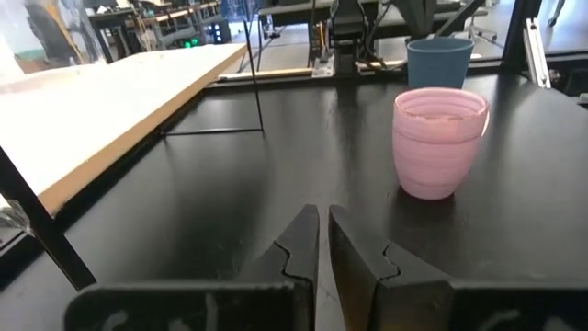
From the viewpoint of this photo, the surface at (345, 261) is 81 mm away.
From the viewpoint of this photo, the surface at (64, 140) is 203 mm away.
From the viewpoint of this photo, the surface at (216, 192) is 385 mm away.
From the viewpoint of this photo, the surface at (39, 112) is 265 mm away.
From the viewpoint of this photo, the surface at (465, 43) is 409 mm away.
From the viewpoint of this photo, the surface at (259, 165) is 430 mm away.
